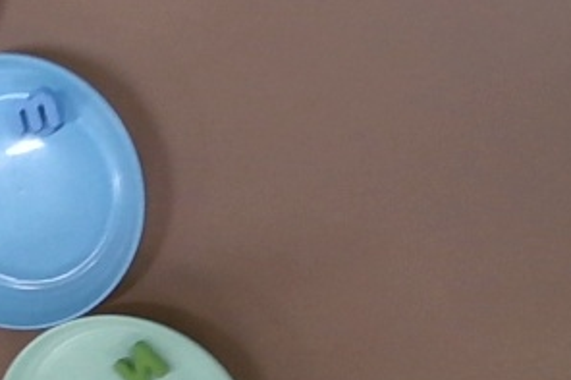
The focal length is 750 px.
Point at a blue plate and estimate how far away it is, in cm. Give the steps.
Position in the image: (14, 182)
Endpoints: (14, 54), (14, 326)
Apparent size = 326 − 54 = 272 px
Actual size ≈ 19.4 cm
Depth = focal length × actual size / apparent size = 750 × 19.4 / 272 = 53.5 cm
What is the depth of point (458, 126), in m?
0.471
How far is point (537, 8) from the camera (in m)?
0.448
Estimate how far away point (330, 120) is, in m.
0.486
